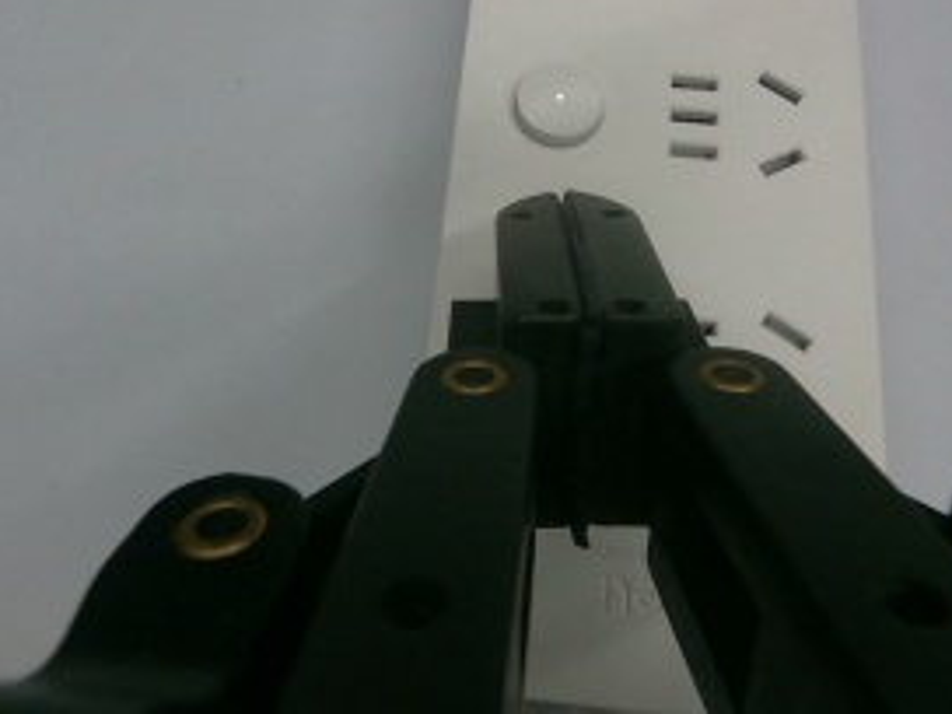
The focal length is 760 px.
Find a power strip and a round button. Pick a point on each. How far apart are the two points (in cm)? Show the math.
Power strip: pixel (663, 82), depth: about 12.9 cm
Round button: pixel (561, 103), depth: about 12.6 cm
Offset across the image: about 1.8 cm
Depth offset = 12.9 - 12.6 = 0.3 cm
Total distance = sqrt(offset across the image^2 + depth offset^2) = sqrt(1.8^2 + 0.3^2) = 1.8 cm
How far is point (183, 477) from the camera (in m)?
0.135
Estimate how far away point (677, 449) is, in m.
0.074
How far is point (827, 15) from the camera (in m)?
0.133
